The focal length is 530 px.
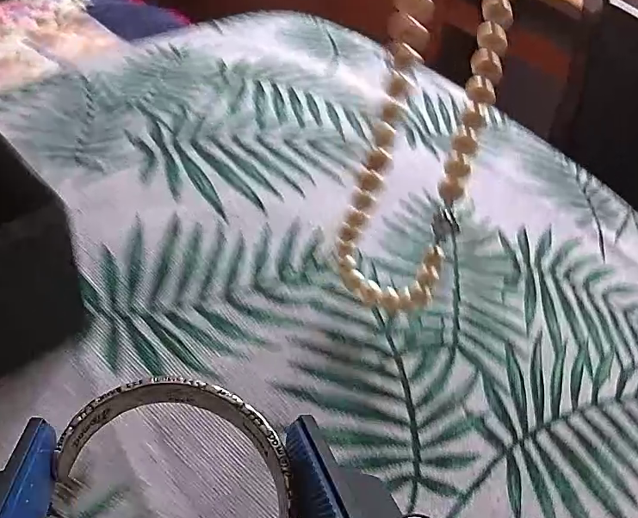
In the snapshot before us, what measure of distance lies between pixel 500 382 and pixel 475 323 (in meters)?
0.027

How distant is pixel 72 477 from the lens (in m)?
0.133

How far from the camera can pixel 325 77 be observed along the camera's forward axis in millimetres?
334

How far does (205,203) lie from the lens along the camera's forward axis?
22.6cm

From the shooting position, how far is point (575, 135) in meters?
0.690

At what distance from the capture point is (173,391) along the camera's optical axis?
12.0 centimetres

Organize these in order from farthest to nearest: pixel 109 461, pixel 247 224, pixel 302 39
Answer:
1. pixel 302 39
2. pixel 247 224
3. pixel 109 461

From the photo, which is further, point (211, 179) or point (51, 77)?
point (51, 77)

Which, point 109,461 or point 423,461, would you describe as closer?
point 109,461

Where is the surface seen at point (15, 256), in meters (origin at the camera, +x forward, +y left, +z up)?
(0.124, 0.080, 0.001)

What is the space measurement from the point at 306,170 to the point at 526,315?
123 millimetres

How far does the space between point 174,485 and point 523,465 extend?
0.391 ft

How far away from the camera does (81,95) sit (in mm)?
275

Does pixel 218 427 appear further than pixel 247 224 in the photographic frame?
No

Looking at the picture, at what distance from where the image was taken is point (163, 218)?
21.4cm

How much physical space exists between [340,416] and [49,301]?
0.100 metres

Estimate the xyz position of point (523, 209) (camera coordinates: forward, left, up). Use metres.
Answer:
(0.274, -0.113, 0.027)

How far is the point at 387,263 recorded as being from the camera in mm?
222

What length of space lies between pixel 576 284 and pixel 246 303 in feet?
0.539

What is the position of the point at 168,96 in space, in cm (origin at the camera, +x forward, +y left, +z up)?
(28.5, 8.2, 9.4)

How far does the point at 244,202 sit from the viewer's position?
0.231 m

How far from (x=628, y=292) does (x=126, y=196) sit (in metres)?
0.256

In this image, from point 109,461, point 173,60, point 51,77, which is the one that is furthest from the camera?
point 173,60
